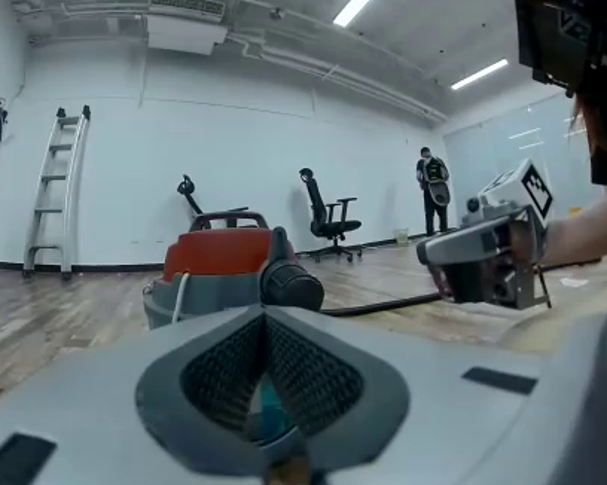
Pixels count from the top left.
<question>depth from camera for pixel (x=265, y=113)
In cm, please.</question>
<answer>around 288.8 cm</answer>
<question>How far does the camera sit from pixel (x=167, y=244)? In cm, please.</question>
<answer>around 235.6 cm</answer>
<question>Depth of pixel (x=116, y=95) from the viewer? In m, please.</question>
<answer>around 1.806 m</answer>
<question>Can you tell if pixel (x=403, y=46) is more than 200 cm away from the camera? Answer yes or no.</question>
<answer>yes</answer>
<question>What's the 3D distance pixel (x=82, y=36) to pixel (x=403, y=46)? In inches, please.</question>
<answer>around 222.5 in</answer>
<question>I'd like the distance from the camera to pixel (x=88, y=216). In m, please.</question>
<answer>around 1.842 m</answer>
